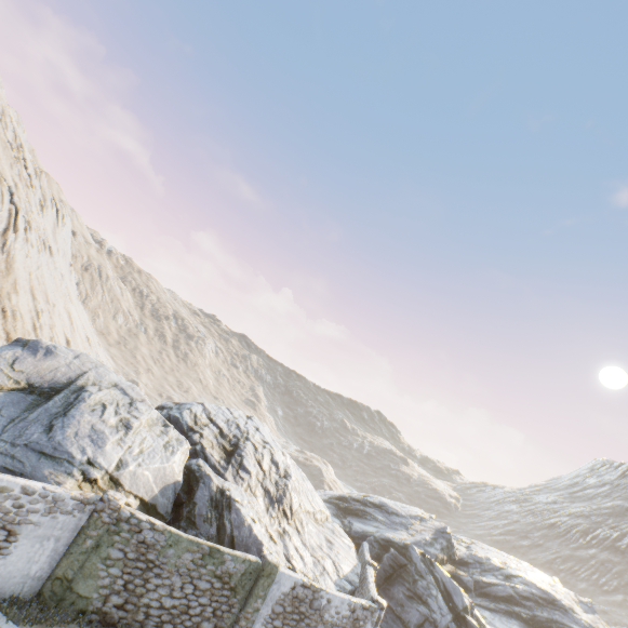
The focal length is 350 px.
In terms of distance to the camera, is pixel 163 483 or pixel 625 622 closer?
pixel 163 483

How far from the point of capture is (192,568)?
12434mm

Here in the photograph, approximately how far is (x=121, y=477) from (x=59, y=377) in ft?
19.0

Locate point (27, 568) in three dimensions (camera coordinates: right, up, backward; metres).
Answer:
(-8.26, -7.35, -10.57)

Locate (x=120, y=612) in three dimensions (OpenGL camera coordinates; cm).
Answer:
(-609, -944, -1148)

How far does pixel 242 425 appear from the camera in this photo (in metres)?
26.3

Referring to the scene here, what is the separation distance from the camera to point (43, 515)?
35.1ft

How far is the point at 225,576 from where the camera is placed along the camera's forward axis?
12842mm

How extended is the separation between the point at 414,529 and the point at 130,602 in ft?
84.4

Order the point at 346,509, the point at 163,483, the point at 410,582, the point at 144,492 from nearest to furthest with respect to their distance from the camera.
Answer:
the point at 144,492 < the point at 163,483 < the point at 410,582 < the point at 346,509

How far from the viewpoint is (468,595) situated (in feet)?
91.3

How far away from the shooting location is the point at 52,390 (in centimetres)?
1506

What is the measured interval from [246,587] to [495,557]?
104 ft

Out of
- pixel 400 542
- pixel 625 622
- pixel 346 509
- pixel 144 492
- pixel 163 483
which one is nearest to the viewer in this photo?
pixel 144 492

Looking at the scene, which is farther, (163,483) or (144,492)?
(163,483)

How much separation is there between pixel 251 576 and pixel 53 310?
119ft

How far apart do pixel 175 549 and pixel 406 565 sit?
18697mm

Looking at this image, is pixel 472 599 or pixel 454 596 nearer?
pixel 454 596

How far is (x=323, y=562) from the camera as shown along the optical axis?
20.1 metres

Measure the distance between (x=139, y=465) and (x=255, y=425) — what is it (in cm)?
1452

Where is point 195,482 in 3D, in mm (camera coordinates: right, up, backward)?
(-5502, -7871, -16638)

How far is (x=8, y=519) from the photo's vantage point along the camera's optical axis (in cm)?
1021

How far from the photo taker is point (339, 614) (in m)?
14.6
